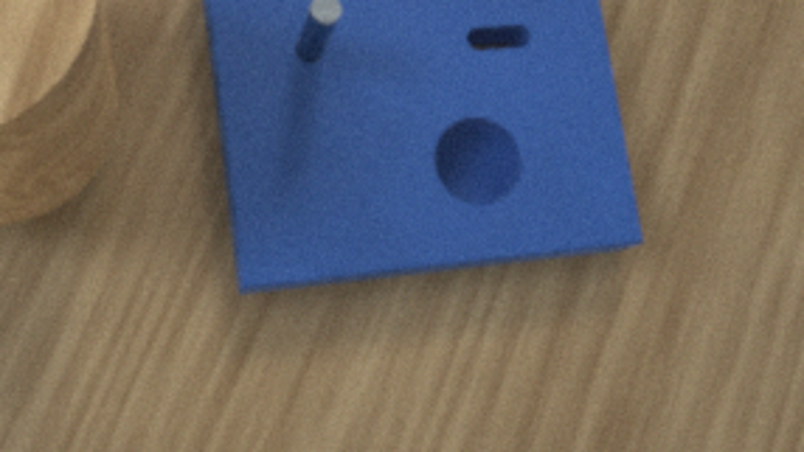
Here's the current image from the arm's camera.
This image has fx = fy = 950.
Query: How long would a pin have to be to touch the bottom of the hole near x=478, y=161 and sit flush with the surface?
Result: Approximately 0.8 cm
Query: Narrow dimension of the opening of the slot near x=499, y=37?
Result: Approximately 0.5 cm
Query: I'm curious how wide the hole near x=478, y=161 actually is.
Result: Approximately 1.7 cm
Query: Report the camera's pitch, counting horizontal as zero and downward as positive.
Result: Approximately 72 deg
